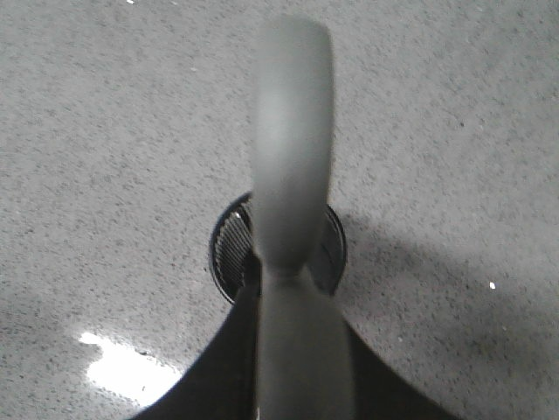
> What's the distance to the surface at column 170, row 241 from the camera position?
Approx. 38.5 centimetres.
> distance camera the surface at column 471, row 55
Approx. 42.9 centimetres.
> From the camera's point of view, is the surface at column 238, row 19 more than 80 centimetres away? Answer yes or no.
No.
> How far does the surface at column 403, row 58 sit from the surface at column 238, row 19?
Approx. 18.3 centimetres.
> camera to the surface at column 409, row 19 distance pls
Approx. 45.3 centimetres.
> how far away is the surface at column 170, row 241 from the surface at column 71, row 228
Approx. 9.6 centimetres.
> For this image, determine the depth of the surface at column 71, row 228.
Approx. 39.7 centimetres.
